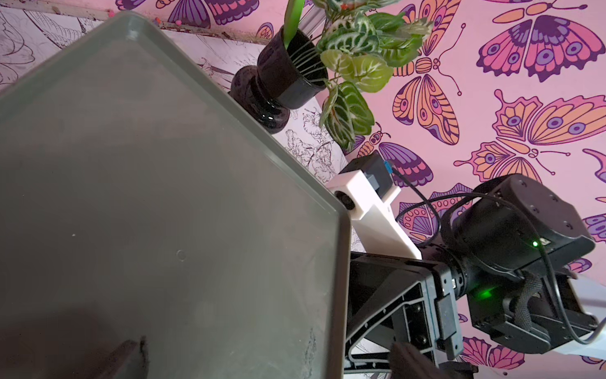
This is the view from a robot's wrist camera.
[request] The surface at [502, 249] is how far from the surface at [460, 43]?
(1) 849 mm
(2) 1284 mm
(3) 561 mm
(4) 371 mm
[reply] (3)
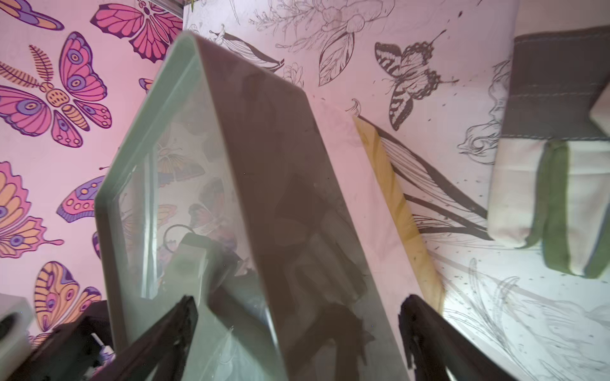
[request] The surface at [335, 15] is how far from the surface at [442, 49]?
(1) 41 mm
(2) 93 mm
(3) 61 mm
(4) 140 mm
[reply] (4)
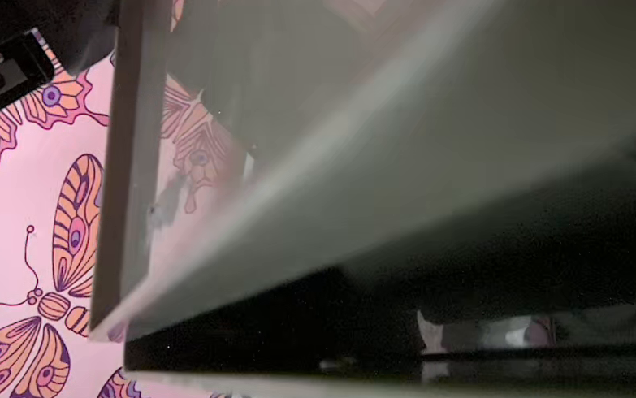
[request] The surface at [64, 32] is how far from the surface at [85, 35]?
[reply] 8 mm
